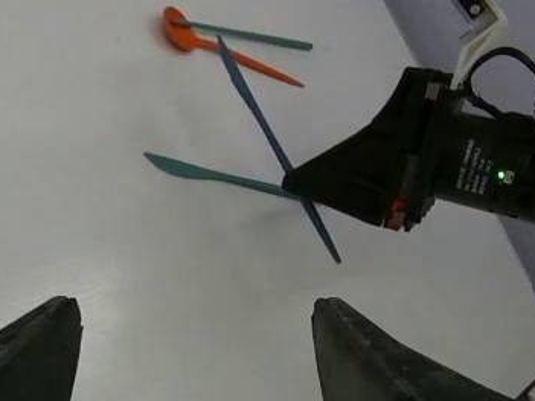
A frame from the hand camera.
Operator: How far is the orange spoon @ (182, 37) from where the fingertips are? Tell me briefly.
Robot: The orange spoon @ (182, 37) sits 0.435 m from the gripper's fingertips.
